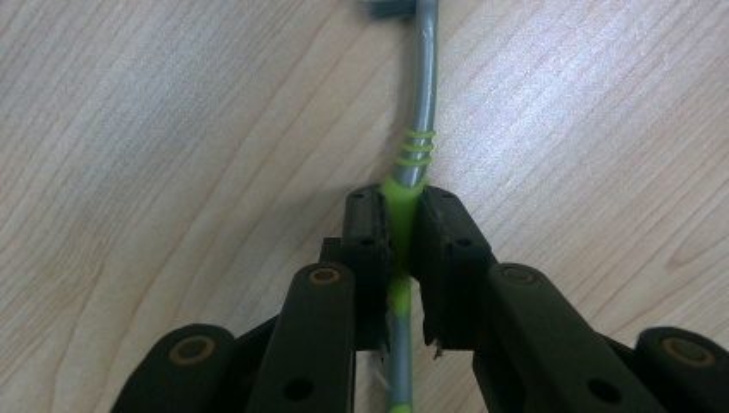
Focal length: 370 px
| Distance (the table at 174,129, the toothbrush at 416,129) (inches) | 2.5 |
| estimated depth of the table at 174,129 (inches) | 3.8 |
| pixel 64,90 z distance from camera (inches) | 3.7 |
| estimated depth of pixel 616,74 (inches) | 4.0 |
| the toothbrush at 416,129 depth from viewpoint (inches) | 3.5 |
| nearer of pixel 4,255 and pixel 490,351 | pixel 490,351 |
